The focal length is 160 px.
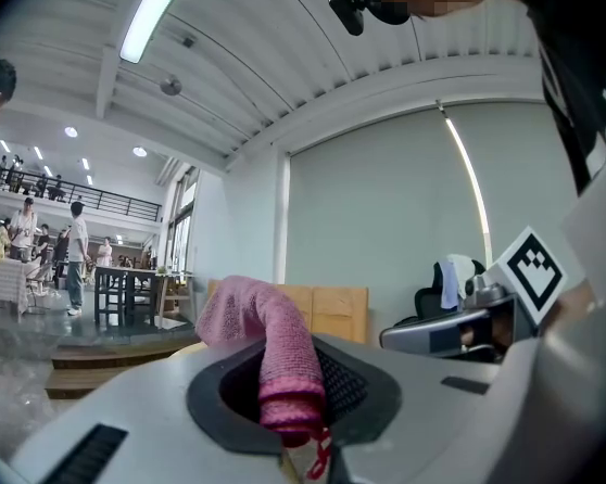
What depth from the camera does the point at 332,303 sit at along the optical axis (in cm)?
113.6

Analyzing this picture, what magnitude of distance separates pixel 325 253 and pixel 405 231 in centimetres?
70.3

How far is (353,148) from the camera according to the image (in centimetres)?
153.5

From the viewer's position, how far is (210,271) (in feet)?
7.26

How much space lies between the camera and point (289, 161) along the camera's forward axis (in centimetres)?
197.1

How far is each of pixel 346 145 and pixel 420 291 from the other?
4.950ft

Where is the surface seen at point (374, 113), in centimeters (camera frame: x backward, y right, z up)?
(-138.4, 74.7, 131.5)

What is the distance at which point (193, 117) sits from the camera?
1.51 meters

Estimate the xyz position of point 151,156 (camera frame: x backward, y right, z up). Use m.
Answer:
(-3.963, -5.163, 3.074)

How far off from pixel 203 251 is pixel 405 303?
281.5cm

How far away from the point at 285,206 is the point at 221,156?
1616 mm

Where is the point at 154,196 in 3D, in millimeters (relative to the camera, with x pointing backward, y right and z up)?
(-4331, -5137, 1661)

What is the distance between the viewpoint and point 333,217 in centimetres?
152.2

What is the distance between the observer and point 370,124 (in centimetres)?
146.8

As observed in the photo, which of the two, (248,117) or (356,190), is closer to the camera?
(356,190)

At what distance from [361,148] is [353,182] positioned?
0.40 m

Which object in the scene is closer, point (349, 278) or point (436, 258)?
point (436, 258)

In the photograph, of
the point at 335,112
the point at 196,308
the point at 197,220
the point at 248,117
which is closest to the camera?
the point at 335,112

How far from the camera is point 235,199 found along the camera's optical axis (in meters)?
2.17

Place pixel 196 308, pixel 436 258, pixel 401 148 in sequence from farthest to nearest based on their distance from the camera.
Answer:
pixel 196 308 > pixel 401 148 > pixel 436 258

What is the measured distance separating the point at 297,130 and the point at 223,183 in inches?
59.13

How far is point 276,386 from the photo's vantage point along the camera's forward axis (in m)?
0.05

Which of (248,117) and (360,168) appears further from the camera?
(248,117)
